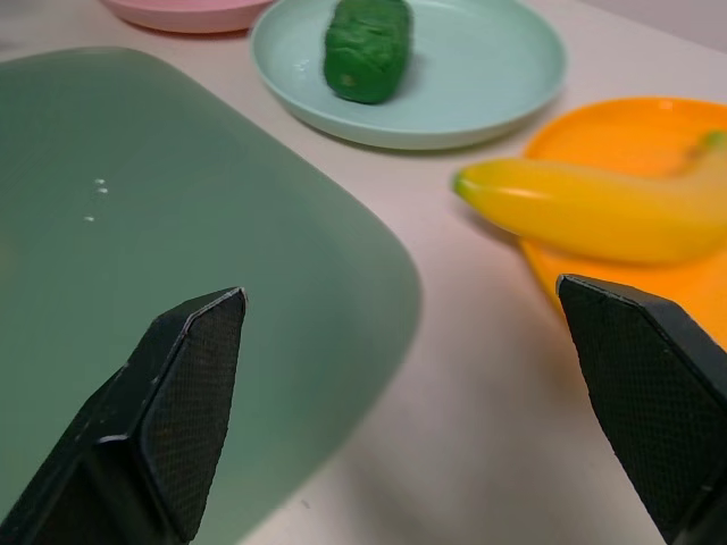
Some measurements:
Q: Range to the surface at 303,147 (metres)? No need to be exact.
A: about 0.26 m
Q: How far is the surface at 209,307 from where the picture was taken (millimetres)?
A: about 80 mm
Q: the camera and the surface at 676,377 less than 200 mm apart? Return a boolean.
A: true
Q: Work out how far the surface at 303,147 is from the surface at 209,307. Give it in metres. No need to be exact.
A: about 0.20 m
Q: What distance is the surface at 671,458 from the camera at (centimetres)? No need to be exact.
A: about 7 cm
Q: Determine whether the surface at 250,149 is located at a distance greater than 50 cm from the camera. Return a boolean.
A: false
